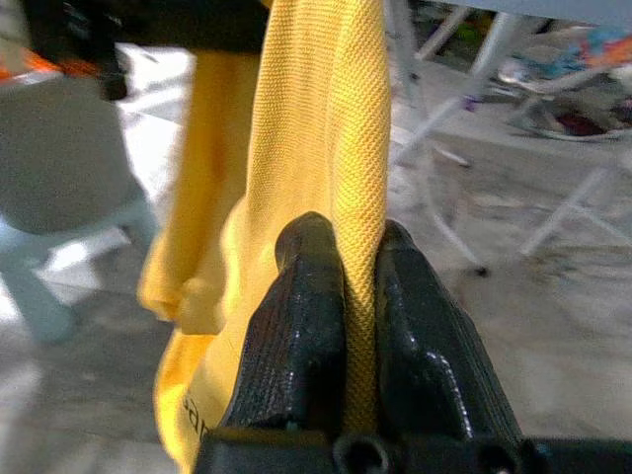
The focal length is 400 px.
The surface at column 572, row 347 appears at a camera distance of 94 cm.
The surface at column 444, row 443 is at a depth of 6 cm.
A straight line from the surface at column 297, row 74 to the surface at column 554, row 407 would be 99 cm long.
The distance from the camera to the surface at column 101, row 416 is 81 cm.
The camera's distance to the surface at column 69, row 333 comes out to 87 cm.
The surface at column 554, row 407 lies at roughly 85 cm from the camera.
